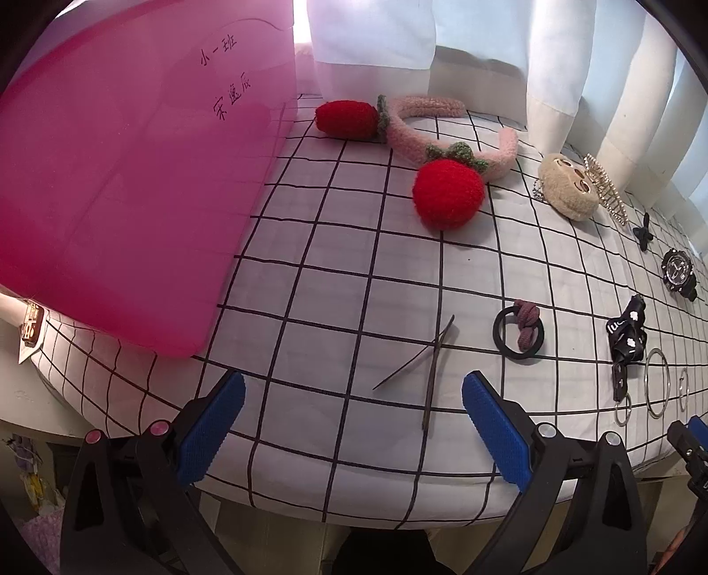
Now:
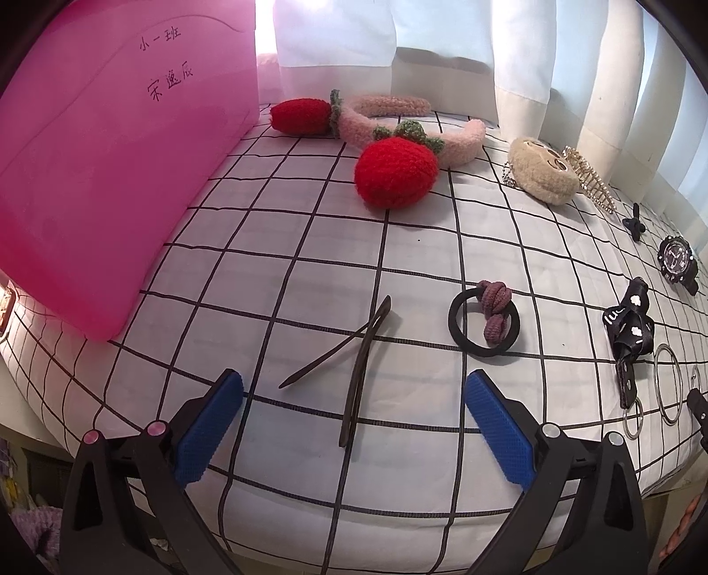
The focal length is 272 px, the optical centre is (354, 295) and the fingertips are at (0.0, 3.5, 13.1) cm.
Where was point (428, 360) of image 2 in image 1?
[478, 362]
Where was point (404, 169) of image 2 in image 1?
[461, 200]
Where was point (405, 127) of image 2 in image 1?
[457, 149]
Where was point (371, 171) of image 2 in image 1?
[434, 199]
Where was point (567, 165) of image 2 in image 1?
[589, 182]
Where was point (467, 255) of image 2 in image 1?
[506, 273]
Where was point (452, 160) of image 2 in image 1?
[492, 176]
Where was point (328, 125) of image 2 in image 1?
[376, 131]
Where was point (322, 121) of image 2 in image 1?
[371, 128]
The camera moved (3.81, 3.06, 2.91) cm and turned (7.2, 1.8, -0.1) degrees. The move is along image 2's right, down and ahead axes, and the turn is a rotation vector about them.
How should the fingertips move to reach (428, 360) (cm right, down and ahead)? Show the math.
In image 1: (478, 362)
Lens distortion: too large to triangulate
Depth ≈ 11.8 cm
Right of the camera ≈ 3.4 cm
Down from the camera ≈ 3.0 cm
Offset = (right, down, depth) − fingertips = (3.4, 3.0, 11.8) − (0.0, 3.5, 13.1) = (3.4, -0.5, -1.3) cm
Would the fingertips close on that exact spot? maybe
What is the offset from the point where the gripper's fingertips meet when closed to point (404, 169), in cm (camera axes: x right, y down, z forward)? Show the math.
In image 1: (461, 200)
Lens distortion: large, but it mostly cancels out here
With the camera's turn undone = (461, 200) rotated by (-7.2, -1.8, 0.1) degrees = (448, 238)
Disparity in y = 238 − 169 = 69 px
Pixels from centre = 238 − 295 = -57 px
Depth = (focal length × move down − pixels from centre × move ahead) / disparity = (272 × 3.06 − (-57) × 2.91) / 69 = (832.32 − (-165.87)) / 69 = 998.19 / 69 = 14.5 cm
Right of the camera ≈ 2.9 cm
Down from the camera ≈ -7.4 cm
Offset = (right, down, depth) − fingertips = (2.9, -7.4, 14.5) − (0.0, 3.5, 13.1) = (2.9, -10.9, 1.4) cm
Would the fingertips close on that exact spot? no
